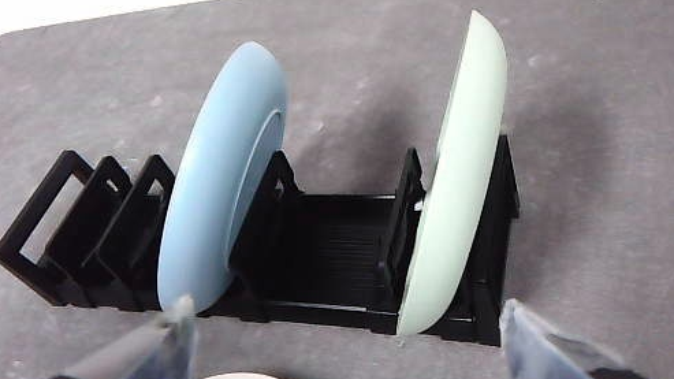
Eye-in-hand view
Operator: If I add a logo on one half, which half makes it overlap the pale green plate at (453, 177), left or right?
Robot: Right.
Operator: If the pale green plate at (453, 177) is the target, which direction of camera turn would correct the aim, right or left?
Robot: Right.
